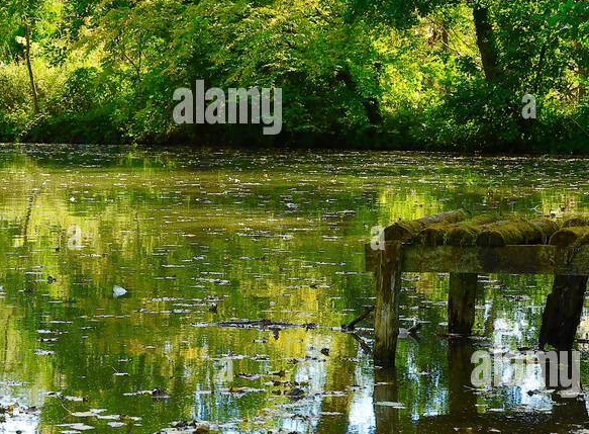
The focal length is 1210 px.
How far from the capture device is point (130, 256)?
35.0 feet

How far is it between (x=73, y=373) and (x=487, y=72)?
2123cm

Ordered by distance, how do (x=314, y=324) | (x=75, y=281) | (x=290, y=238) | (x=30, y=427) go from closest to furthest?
1. (x=30, y=427)
2. (x=314, y=324)
3. (x=75, y=281)
4. (x=290, y=238)

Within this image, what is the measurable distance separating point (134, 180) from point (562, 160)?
31.1ft

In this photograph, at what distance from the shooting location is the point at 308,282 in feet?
30.7

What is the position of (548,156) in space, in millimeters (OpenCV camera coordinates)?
(5303, -1281, 25708)

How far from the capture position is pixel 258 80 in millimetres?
27825

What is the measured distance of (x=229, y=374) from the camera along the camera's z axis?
6.32 m

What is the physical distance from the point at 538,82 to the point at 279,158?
5.73 m

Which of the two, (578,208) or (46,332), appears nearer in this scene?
(46,332)

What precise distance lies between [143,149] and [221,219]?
1618 centimetres

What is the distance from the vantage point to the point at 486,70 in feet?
86.8

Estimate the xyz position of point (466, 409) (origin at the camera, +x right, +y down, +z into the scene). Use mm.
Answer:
(804, 900, 5810)

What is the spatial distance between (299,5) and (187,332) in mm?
20756

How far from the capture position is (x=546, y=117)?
2603 centimetres

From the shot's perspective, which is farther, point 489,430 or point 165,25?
point 165,25

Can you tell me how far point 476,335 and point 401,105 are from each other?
71.0 feet

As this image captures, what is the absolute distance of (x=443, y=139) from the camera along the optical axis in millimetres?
27470

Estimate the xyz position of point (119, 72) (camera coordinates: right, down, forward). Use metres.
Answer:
(-4.50, -3.72, 30.88)

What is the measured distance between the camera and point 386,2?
83.6ft

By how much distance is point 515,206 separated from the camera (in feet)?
46.7

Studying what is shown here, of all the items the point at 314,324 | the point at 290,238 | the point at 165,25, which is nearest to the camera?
the point at 314,324

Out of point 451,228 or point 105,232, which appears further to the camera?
point 105,232
